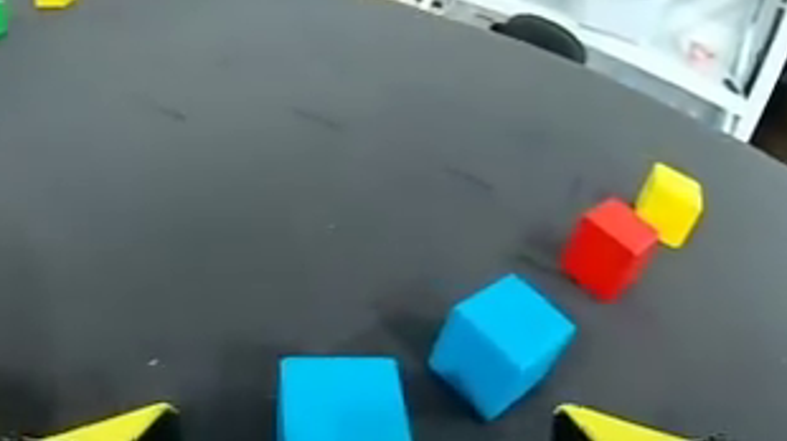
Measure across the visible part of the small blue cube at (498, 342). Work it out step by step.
True size: about 4.0 cm
Edges: (454, 390), (541, 297)
Size in pixels = sqrt((541 - 454)^2 + (390 - 297)^2) = 127 px
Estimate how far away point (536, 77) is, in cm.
43.1
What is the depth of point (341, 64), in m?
0.37
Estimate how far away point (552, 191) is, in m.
0.28
